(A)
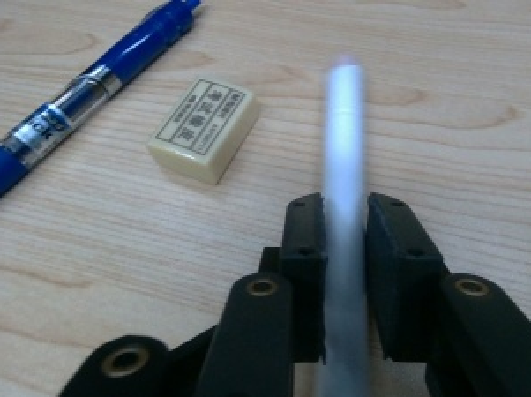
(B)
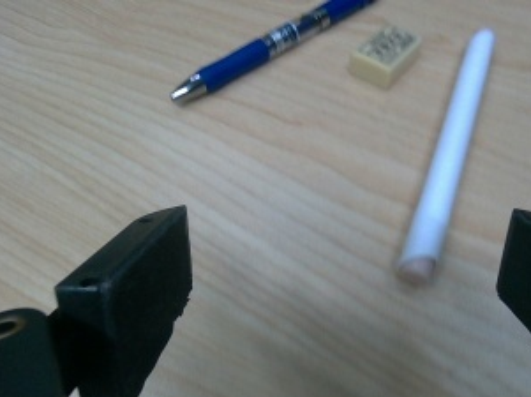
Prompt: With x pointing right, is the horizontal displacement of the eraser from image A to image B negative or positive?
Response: positive

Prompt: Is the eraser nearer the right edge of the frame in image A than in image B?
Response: no

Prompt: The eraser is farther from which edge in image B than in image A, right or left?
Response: left

